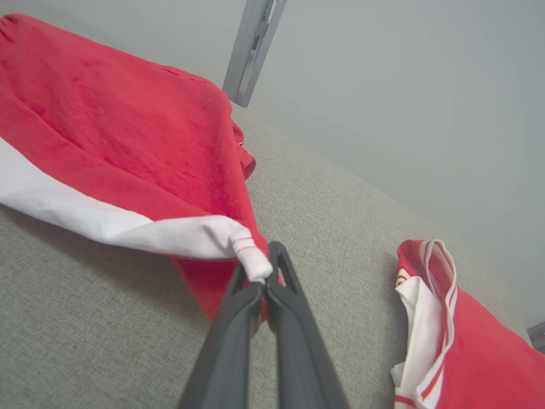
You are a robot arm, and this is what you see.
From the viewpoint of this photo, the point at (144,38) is 67.6 cm away.
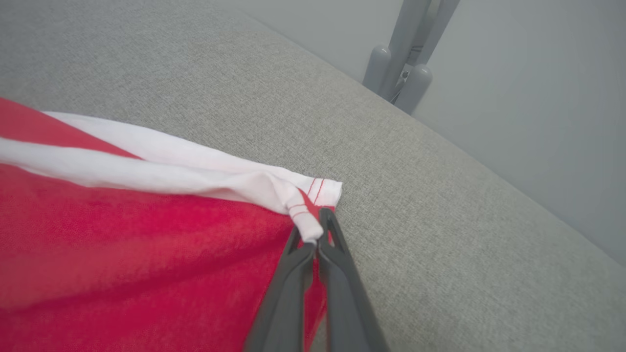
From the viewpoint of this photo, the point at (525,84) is 27.2 cm away.
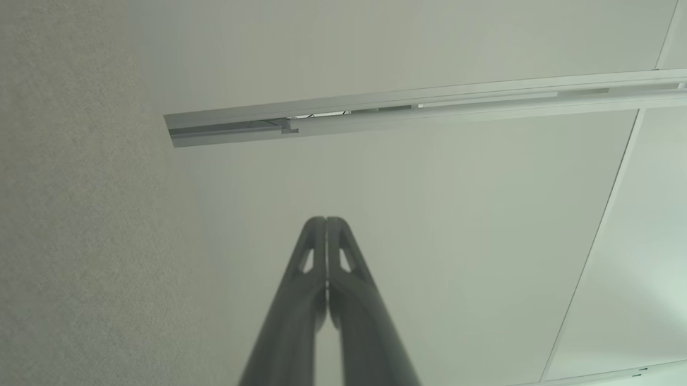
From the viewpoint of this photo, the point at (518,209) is 82.7 cm away.
